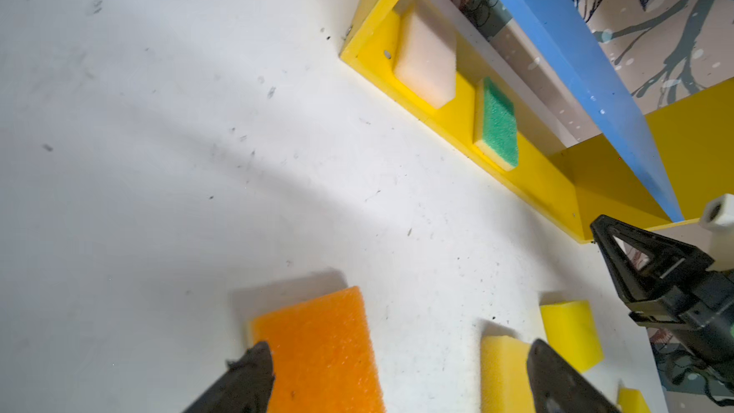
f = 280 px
If the gripper must move toward the green sponge located at (496, 123), should it shift right or left in this view?
Right
If the green sponge located at (496, 123) and the orange sponge located at (326, 403) swapped places, which way would the orange sponge located at (326, 403) have to move across the image, left or right?
Right
If a photographer sorted just the pale sponge located at (423, 69) and the orange sponge located at (326, 403) into near and far layers, would the orange sponge located at (326, 403) go in the background or the foreground?
The foreground
If the image were displayed upside down on a monitor, which of the orange sponge located at (326, 403) or the pale sponge located at (423, 69) would a viewer see further down the screen?
The pale sponge
